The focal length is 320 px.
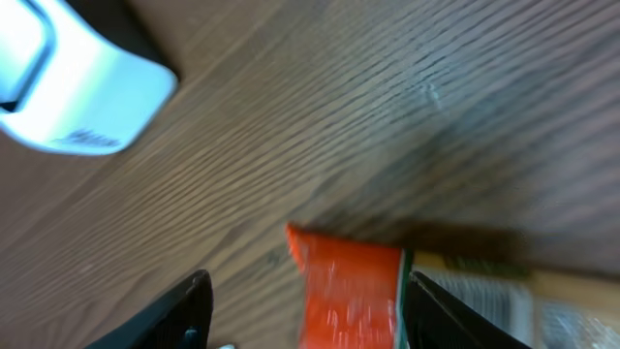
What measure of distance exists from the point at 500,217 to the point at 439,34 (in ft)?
0.307

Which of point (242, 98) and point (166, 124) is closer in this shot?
point (242, 98)

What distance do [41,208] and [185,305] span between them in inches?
12.50

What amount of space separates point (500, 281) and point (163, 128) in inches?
8.82

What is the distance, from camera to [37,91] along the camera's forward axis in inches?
7.03

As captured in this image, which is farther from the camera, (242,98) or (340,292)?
(242,98)

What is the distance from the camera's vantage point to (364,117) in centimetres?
17.1

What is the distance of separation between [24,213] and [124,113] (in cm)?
19.9

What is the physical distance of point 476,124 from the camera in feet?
0.493

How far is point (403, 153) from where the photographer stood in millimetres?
165

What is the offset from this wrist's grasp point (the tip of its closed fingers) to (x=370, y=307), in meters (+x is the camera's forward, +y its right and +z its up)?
(0.049, 0.029, -0.027)

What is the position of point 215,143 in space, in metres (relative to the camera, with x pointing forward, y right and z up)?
(0.211, -0.061, 0.020)

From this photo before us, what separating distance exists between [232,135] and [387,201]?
0.107 meters

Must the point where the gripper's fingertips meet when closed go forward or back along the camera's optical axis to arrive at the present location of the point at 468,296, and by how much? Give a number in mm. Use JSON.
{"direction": "forward", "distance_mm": 36}

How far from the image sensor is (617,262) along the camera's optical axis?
135 millimetres

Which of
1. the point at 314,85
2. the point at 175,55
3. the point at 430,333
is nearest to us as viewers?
the point at 430,333

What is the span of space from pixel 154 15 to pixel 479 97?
0.218 metres

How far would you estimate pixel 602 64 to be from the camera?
13.1 centimetres

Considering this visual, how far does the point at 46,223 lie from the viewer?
0.297 m

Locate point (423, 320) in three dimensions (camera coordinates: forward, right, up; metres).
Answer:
(0.079, 0.029, -0.037)

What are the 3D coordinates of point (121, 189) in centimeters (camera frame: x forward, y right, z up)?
(25.2, -15.0, -1.3)

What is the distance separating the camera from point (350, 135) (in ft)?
0.574

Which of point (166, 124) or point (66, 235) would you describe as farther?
point (66, 235)

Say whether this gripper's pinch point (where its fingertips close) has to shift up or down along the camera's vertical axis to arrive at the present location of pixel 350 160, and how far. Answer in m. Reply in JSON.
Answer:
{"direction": "up", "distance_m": 0.042}

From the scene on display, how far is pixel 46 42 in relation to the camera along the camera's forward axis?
16.8cm

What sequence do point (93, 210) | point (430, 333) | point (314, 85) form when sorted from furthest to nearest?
1. point (93, 210)
2. point (314, 85)
3. point (430, 333)

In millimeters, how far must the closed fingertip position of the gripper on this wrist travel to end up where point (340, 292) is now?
62
